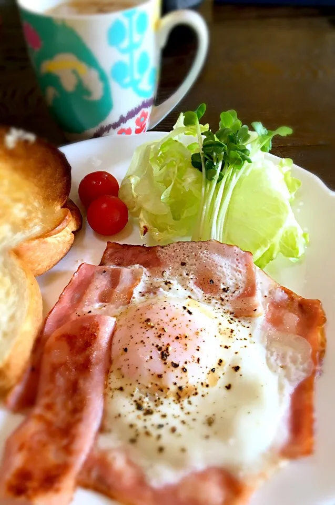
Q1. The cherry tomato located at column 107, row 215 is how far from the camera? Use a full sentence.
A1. From where the picture was taken, the cherry tomato located at column 107, row 215 is about 37.8 cm away.

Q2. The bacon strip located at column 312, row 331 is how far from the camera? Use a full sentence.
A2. From where the picture was taken, the bacon strip located at column 312, row 331 is about 32.7 cm away.

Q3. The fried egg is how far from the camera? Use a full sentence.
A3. From where the picture was taken, the fried egg is about 30.3 cm away.

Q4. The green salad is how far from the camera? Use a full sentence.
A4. From where the picture was taken, the green salad is about 37.2 cm away.

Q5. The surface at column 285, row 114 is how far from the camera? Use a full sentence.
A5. From where the picture was taken, the surface at column 285, row 114 is about 50.9 cm away.

